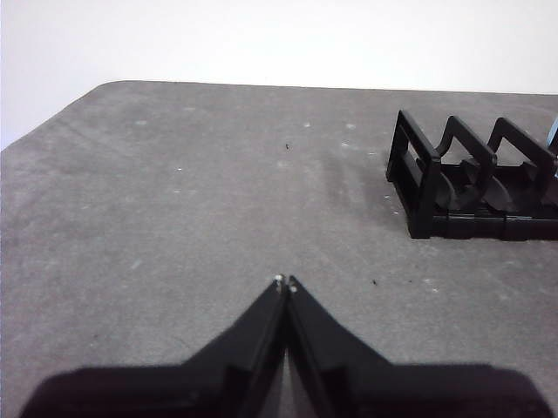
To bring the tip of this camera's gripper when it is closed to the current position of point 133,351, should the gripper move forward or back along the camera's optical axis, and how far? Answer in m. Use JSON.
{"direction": "forward", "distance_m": 0.114}

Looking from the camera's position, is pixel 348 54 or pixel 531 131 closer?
pixel 531 131

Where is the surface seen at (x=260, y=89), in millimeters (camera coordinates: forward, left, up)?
(731, 47, 223)

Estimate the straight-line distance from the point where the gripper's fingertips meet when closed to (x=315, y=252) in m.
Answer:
0.205

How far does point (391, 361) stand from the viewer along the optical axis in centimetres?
24.8

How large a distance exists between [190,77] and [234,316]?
1.960ft

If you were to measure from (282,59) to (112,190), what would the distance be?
45.2 centimetres

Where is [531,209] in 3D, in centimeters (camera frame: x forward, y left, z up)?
(36.4, -22.5, 0.0)

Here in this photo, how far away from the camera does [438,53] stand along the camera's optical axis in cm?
72.8

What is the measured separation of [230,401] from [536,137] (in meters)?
0.653

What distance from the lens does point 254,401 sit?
0.252 feet

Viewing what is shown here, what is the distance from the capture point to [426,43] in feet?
2.361

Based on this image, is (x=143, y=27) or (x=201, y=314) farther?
(x=143, y=27)

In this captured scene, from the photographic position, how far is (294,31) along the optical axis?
71.0cm

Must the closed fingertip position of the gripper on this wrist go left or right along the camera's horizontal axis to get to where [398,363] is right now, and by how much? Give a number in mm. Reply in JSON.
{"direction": "right", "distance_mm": 70}

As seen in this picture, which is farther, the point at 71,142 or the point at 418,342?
the point at 71,142

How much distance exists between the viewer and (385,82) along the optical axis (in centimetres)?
75.7

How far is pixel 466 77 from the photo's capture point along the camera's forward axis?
75.1 centimetres

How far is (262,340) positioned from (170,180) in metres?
0.368

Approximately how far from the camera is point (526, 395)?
52 millimetres

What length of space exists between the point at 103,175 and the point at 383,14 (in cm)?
54.4

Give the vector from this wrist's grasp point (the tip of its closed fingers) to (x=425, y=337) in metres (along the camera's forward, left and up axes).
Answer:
(0.133, -0.094, -0.059)

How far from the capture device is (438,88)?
0.763m

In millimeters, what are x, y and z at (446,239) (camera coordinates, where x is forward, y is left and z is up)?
(359, -146, -27)

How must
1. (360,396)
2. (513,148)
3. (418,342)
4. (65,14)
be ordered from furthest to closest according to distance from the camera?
(65,14) > (513,148) > (418,342) > (360,396)

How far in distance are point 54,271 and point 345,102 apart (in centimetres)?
52.4

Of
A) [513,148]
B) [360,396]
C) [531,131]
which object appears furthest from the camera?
[531,131]
